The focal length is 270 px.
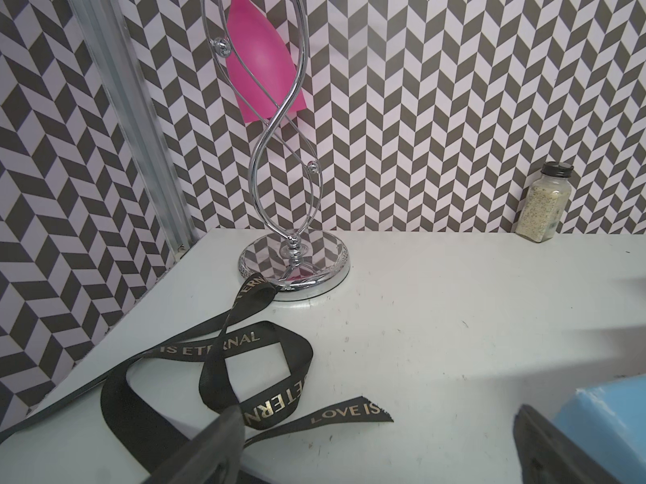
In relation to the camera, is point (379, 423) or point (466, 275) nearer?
point (379, 423)

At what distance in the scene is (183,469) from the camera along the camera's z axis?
67mm

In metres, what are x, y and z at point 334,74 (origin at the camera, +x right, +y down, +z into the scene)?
(0.021, -0.228, 0.405)

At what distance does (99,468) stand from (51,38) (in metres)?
0.395

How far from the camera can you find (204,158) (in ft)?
1.530

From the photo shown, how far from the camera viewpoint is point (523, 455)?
0.071 meters

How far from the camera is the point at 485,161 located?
434 millimetres

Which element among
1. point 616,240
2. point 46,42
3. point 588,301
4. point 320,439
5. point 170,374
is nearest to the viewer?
point 320,439

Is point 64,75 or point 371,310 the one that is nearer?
point 371,310

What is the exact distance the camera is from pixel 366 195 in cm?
47.8

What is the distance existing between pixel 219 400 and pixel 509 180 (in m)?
0.512

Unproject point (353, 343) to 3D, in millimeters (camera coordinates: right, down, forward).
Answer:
(33, 96, 267)

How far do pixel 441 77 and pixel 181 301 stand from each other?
451 mm

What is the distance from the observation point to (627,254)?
0.368 m

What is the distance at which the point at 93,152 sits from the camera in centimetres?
37.3

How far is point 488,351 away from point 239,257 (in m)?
0.314

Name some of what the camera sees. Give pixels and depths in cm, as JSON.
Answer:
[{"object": "stand", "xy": [293, 268], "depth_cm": 35.7}]

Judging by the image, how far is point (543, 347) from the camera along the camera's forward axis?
0.796ft
